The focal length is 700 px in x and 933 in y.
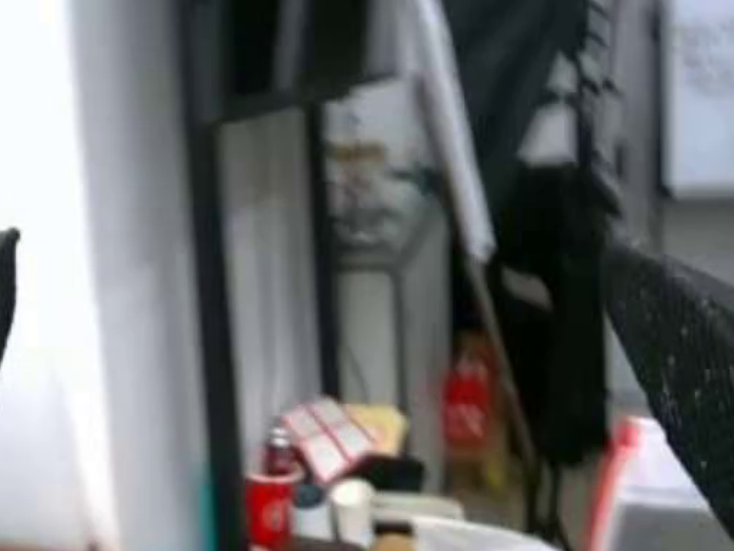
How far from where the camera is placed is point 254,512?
111.5 centimetres

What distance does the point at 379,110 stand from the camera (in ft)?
7.895

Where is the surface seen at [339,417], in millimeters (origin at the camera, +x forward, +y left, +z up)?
(1375, 57, -206)

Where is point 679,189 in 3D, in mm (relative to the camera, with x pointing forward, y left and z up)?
(2513, -1023, 219)

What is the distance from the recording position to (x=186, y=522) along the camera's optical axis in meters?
0.999

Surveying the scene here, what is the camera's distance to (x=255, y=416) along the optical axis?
1.179m

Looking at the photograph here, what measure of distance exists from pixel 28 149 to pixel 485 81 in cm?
73.9

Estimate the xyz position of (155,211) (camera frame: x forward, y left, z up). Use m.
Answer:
(0.912, 0.286, 0.064)

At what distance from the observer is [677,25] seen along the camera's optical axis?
2.398 m

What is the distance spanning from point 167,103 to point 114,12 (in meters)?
0.139

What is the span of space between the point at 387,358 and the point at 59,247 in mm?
1116

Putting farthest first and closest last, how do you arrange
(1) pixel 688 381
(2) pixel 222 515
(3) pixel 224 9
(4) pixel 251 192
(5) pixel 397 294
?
(5) pixel 397 294 → (4) pixel 251 192 → (2) pixel 222 515 → (3) pixel 224 9 → (1) pixel 688 381

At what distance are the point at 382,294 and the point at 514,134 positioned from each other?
61.9 cm

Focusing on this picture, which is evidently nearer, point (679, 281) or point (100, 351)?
point (679, 281)

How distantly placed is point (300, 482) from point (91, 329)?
48.9 cm

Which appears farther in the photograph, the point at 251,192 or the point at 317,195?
the point at 317,195

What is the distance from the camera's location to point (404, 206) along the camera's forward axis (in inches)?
83.32

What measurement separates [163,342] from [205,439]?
115 millimetres

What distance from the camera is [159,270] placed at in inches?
36.28

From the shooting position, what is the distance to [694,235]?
8.620ft

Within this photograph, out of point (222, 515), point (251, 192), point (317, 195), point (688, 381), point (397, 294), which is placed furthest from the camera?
point (397, 294)

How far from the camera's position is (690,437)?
109 millimetres

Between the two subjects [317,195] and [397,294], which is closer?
[317,195]
